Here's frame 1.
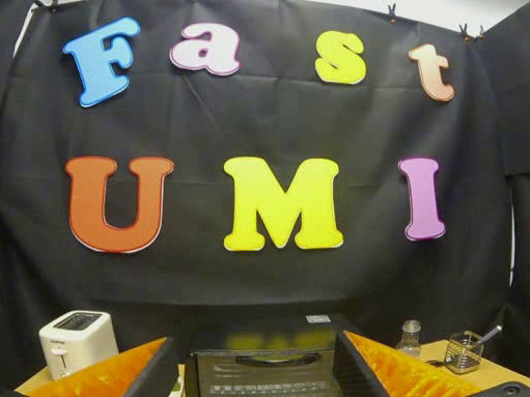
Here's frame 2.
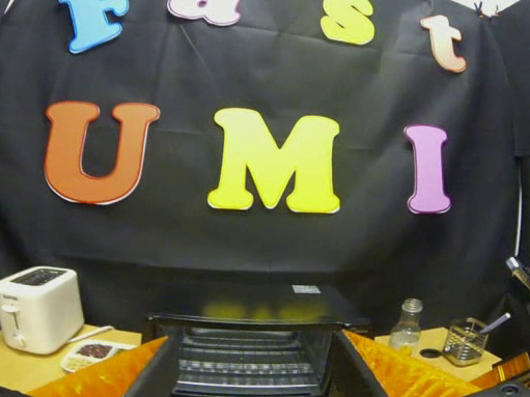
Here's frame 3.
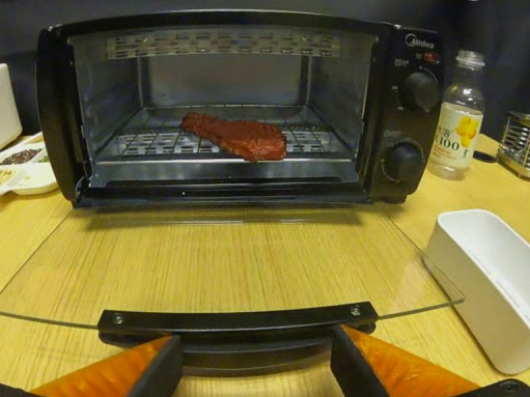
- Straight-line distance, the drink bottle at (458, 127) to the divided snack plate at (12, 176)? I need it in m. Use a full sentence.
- A string stretched from the drink bottle at (458, 127) to the divided snack plate at (12, 176) would measure 0.525 meters.
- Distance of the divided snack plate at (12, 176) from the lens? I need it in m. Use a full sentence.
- From the viewpoint of this photo, the divided snack plate at (12, 176) is 0.306 meters away.
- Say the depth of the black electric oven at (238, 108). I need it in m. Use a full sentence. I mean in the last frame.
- The camera's distance to the black electric oven at (238, 108) comes out to 0.430 meters.
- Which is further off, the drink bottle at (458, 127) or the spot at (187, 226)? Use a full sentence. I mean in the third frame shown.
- Of the pair the drink bottle at (458, 127) and the spot at (187, 226), the one farther out is the drink bottle at (458, 127).
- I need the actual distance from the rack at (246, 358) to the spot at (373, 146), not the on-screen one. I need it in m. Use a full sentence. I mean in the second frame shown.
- The distance of the rack at (246, 358) from the spot at (373, 146) is about 0.664 meters.
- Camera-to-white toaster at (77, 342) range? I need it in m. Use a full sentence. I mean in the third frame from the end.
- The white toaster at (77, 342) lies at roughly 0.507 meters from the camera.
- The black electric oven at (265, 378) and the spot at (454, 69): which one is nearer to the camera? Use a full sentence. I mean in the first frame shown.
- Measured from the camera, the closer of the black electric oven at (265, 378) and the spot at (454, 69) is the black electric oven at (265, 378).
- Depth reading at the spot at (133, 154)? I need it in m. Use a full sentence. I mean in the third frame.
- The range from the camera to the spot at (133, 154) is 0.288 meters.
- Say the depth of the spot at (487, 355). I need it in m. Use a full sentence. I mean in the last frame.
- The camera sees the spot at (487, 355) at a depth of 0.156 meters.
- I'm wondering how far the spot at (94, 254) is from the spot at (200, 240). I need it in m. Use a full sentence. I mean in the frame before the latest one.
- In the real scene, the spot at (200, 240) and the spot at (94, 254) are separated by 0.261 meters, point to point.
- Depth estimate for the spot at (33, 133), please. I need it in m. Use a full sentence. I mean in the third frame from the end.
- The estimated depth of the spot at (33, 133) from the camera is 0.760 meters.
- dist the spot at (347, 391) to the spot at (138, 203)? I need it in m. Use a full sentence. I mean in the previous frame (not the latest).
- The 3D distance between the spot at (347, 391) and the spot at (138, 203) comes to 0.707 meters.
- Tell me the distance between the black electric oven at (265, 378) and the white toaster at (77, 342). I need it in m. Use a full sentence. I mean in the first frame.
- The real-world distance between the black electric oven at (265, 378) and the white toaster at (77, 342) is approximately 0.363 meters.
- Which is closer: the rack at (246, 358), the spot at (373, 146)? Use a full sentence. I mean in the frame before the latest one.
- Of the rack at (246, 358) and the spot at (373, 146), the lower depth value goes to the rack at (246, 358).
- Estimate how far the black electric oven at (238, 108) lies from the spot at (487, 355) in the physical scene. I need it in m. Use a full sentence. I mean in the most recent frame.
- Measured point to point, the spot at (487, 355) and the black electric oven at (238, 108) are 0.415 meters apart.
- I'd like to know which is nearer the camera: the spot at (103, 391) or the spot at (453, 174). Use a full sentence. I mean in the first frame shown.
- Checking the spot at (103, 391) against the spot at (453, 174), the one with less depth is the spot at (103, 391).
